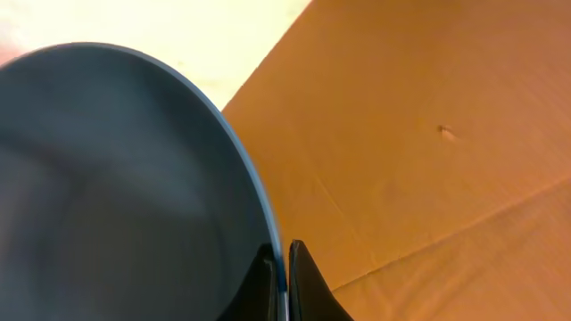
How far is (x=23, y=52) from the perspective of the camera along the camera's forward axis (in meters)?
0.31

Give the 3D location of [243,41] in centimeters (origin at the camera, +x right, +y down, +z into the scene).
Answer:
(-6.5, -19.2, 47.0)

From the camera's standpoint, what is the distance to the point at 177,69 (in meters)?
0.44

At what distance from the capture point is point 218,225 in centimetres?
14.6

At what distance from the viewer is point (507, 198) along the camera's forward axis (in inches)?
13.29

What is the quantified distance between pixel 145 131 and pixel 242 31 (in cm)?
35.3

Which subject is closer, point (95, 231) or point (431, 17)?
point (95, 231)

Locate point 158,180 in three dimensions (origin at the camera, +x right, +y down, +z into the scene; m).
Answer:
(-0.068, 0.012, 0.157)

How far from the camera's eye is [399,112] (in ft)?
1.31

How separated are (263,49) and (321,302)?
0.51 m

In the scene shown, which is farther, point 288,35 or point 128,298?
point 288,35

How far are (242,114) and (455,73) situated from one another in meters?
0.37

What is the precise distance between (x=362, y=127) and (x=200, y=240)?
13.30 inches

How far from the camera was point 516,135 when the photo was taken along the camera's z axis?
32.6 centimetres

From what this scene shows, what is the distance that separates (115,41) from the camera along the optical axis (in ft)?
1.16

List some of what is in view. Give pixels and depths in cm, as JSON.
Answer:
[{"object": "dark blue plate", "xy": [116, 178], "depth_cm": 16.3}]

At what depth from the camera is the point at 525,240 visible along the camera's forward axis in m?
0.33

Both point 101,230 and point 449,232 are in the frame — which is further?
point 449,232
